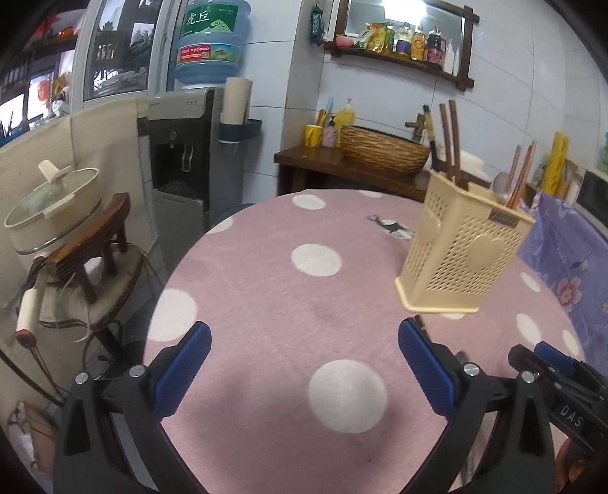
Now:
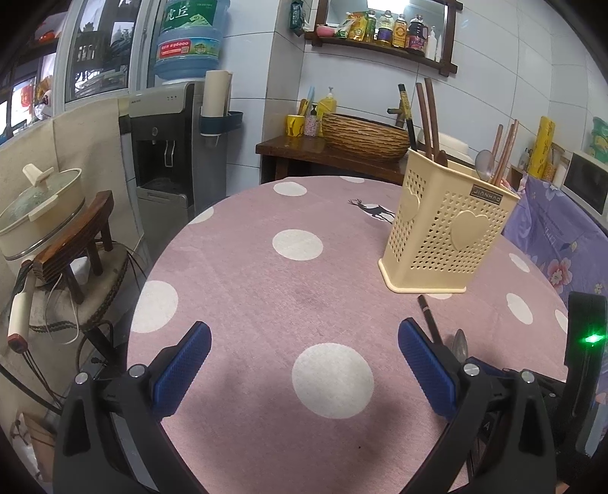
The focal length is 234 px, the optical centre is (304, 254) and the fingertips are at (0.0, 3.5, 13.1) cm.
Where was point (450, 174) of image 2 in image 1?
[470, 200]
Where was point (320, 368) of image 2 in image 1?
[336, 384]
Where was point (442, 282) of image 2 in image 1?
[456, 302]
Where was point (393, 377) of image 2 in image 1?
[405, 394]
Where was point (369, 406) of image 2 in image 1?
[381, 422]
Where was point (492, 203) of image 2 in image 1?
[509, 226]
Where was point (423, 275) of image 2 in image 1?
[438, 295]
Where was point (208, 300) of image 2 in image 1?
[226, 312]
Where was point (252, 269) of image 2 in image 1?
[271, 283]
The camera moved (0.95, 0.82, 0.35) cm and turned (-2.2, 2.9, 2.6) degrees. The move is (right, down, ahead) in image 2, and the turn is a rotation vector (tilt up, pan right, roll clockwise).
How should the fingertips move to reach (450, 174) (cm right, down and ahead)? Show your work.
In image 1: (470, 200)
Lens distortion: too large to triangulate
Depth: about 16.8 cm
Right of the camera: about 12.9 cm
Down from the camera: about -7.1 cm
Offset = (right, down, depth) - fingertips = (12.9, -7.1, 16.8) - (0.0, 3.5, 13.1) = (12.9, -10.6, 3.7) cm
Between the fingers? no
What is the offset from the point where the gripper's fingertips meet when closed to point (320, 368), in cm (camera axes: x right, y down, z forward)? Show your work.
In image 1: (336, 384)
Lens distortion: too large to triangulate
Depth: about 17.6 cm
Right of the camera: about 1.4 cm
Down from the camera: about 9.4 cm
Offset = (right, down, depth) - fingertips = (1.4, 9.4, 17.6) - (0.0, 3.5, 13.1) = (1.4, 5.9, 4.5) cm
Between the fingers? no
